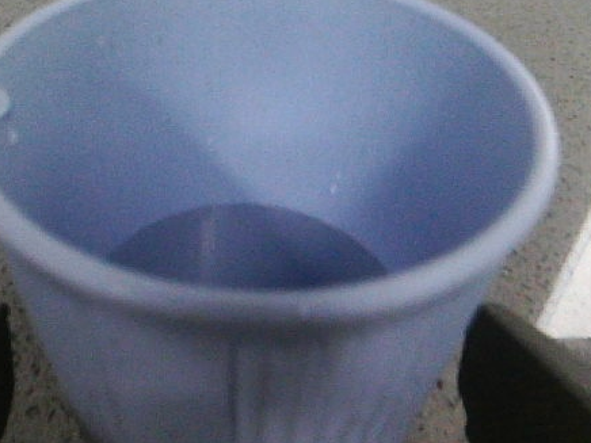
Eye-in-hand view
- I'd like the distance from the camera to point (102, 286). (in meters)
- 0.066 m.
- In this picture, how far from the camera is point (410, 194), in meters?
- 0.123 m.
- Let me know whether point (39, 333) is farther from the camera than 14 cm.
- No.
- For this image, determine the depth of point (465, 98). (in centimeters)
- 10.6 cm.
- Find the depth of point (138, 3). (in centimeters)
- 11.8 cm.
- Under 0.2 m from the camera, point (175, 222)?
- Yes.
